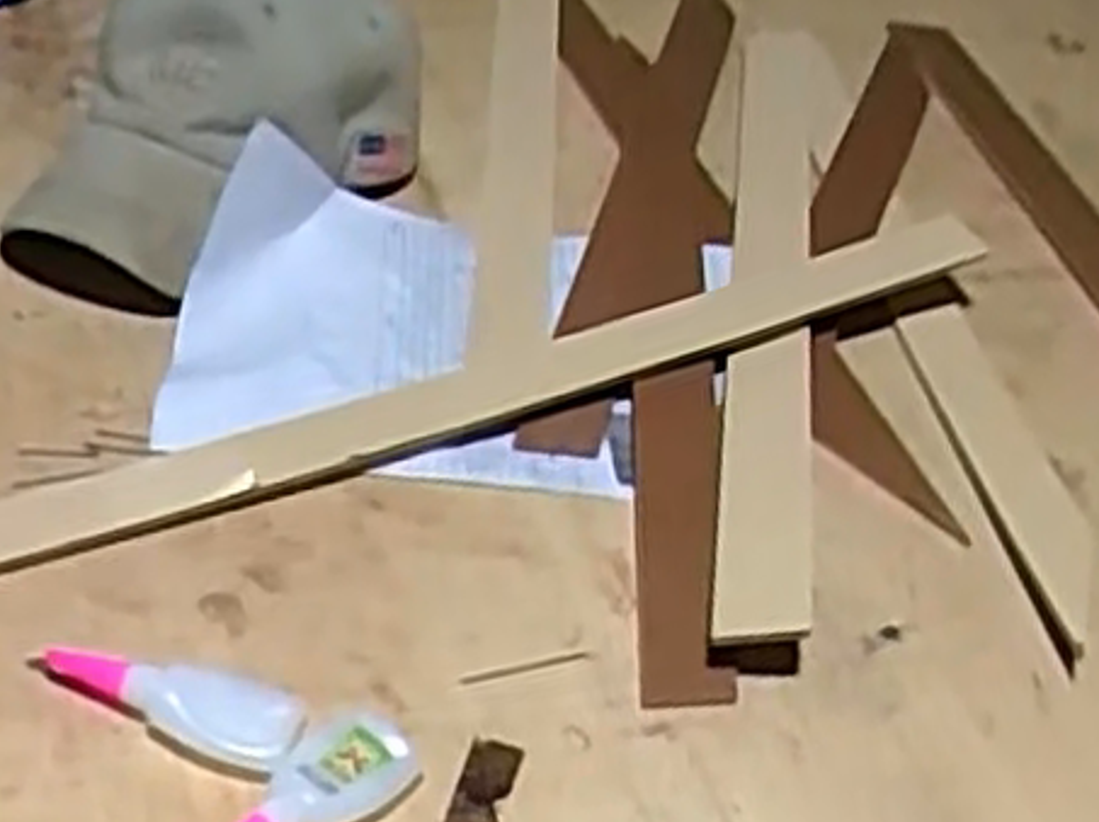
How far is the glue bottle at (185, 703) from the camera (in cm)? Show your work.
Edges: (39, 656), (296, 741)
Actual size ≈ 10.7 cm
Apparent size = √((296 − 39)² + (741 − 656)²) = 271 px
Focal length ≈ 1650 px
Distance = focal length × actual size / apparent size = 1650 × 10.7 / 271 = 65.1 cm
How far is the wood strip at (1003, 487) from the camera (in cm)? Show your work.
Edges: (908, 314), (1085, 651)
Actual size ≈ 18.3 cm
Apparent size = √((1085 − 908)² + (651 − 314)²) = 381 px
Distance = focal length × actual size / apparent size = 1650 × 18.3 / 381 = 79.3 cm
